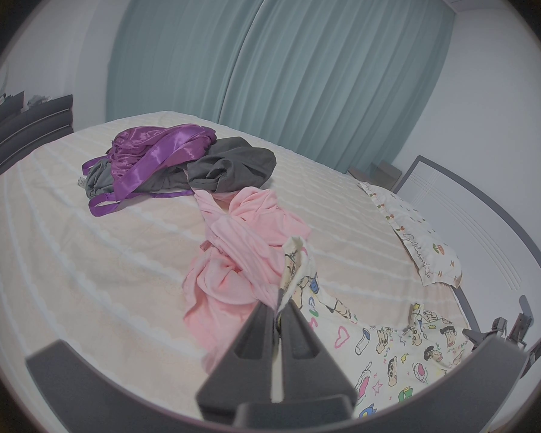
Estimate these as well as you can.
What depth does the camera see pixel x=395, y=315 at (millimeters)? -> Around 241 mm.
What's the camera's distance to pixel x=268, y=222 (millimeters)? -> Around 269 mm.
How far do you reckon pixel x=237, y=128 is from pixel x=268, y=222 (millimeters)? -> Around 1299 mm.
